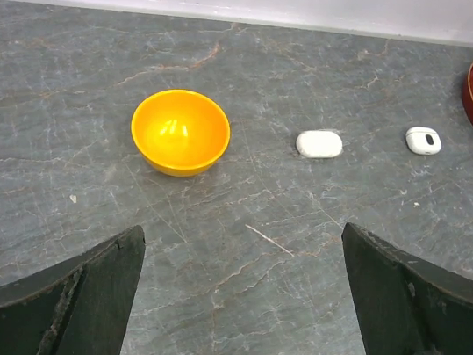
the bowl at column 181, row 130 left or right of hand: left
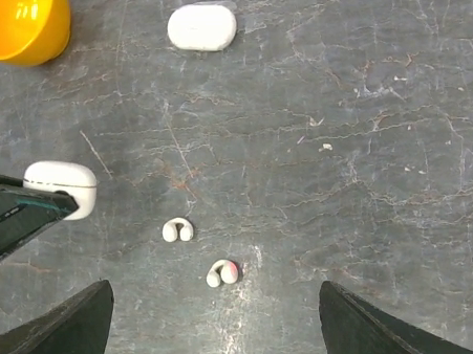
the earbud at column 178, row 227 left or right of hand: left
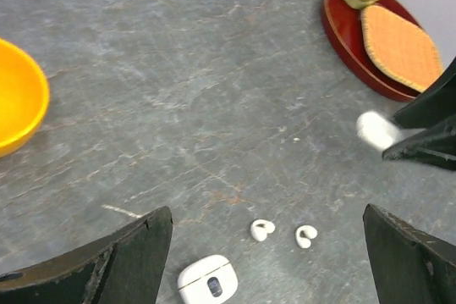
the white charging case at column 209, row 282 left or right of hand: left
